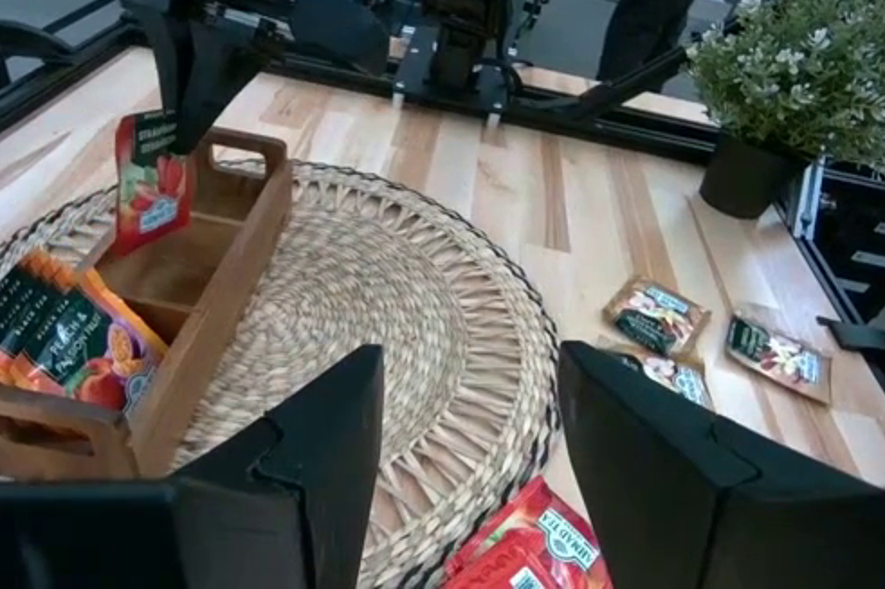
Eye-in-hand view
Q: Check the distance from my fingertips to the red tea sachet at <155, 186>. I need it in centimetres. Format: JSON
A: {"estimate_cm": 26.6}
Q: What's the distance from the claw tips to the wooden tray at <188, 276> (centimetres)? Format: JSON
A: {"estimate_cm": 31.7}
